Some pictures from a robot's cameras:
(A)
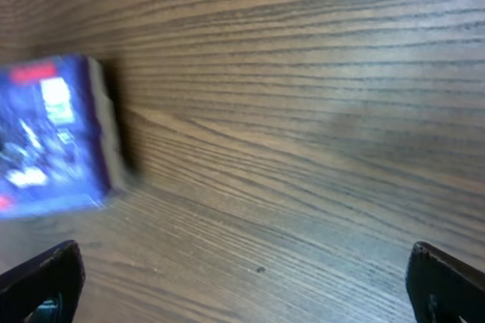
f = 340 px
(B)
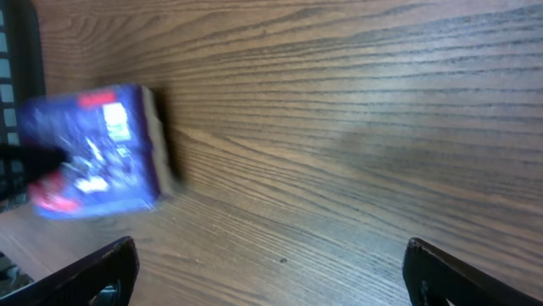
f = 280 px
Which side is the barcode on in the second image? Left
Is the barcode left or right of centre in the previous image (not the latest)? Left
